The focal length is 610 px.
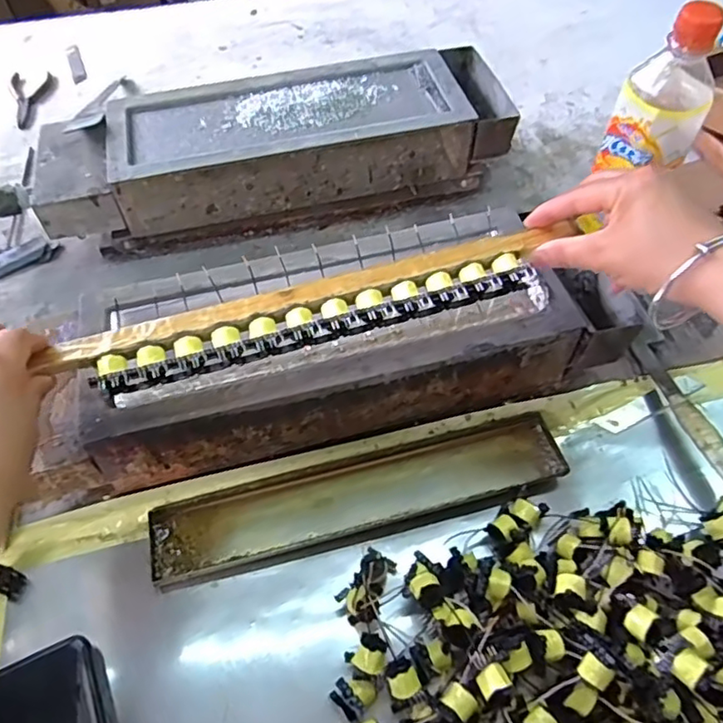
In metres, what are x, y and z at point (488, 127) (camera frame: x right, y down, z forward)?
(0.122, -0.225, 0.584)

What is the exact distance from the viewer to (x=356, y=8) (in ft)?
2.965

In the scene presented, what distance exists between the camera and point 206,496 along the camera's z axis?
44.7cm

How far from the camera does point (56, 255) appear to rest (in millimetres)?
607

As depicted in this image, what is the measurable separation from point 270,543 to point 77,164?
38.8cm

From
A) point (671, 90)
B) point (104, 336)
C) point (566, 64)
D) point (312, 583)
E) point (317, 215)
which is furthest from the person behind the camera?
point (566, 64)

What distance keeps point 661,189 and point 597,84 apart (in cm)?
51.1

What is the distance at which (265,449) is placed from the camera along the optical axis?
1.409 feet

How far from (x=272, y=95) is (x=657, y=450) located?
0.475m

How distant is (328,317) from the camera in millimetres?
373

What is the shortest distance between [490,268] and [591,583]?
207mm

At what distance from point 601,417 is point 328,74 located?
16.66 inches

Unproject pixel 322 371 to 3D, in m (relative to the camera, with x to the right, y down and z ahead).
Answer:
(-0.026, 0.007, 0.400)

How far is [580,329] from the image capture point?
417mm

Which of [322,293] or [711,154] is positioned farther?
[711,154]

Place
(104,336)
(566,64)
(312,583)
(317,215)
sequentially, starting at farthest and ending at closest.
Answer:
1. (566,64)
2. (317,215)
3. (312,583)
4. (104,336)

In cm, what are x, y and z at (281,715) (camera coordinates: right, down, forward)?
(-4.8, 21.3, 36.6)

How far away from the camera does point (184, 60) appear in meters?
0.825

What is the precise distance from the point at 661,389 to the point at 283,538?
31.9 cm

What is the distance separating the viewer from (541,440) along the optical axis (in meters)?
0.465

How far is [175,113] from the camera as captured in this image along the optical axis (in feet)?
1.945

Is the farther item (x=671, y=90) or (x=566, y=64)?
(x=566, y=64)
